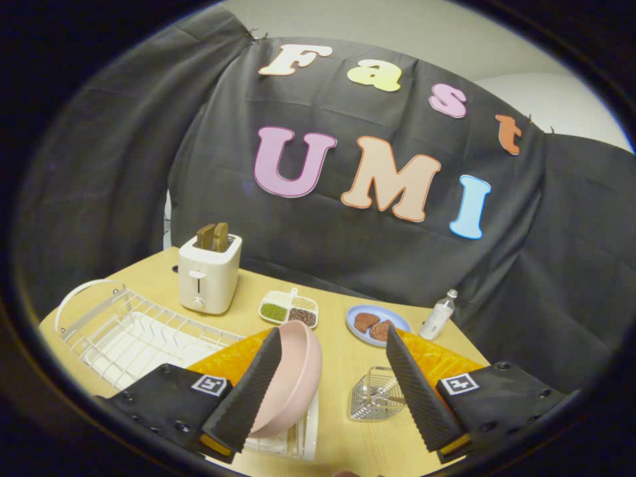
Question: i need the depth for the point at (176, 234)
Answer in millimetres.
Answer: roughly 917 millimetres

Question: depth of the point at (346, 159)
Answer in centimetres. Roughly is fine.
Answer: roughly 80 centimetres

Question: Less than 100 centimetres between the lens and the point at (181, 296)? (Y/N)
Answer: Y

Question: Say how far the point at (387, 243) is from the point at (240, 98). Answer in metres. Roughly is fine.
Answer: roughly 1.02 metres

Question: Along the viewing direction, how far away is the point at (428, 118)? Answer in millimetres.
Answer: roughly 730 millimetres

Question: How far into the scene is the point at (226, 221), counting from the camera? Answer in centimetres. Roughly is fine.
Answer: roughly 88 centimetres

